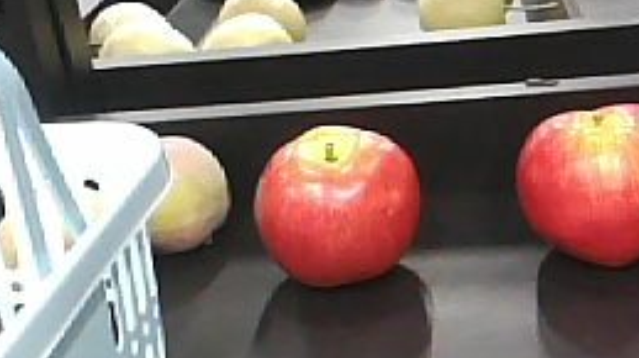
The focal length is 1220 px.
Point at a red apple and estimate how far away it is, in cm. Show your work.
Position in the image: (339, 201)
Endpoints: (255, 206), (420, 206)
Span in the image = 420 - 255 = 165 px
True span: about 9.6 cm
Distance from the camera = focal length * true span / span in the image = 1220 * 9.6 / 165 = 71.0 cm
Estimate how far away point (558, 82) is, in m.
0.794
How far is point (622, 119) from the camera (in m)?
0.691
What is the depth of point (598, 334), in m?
0.644
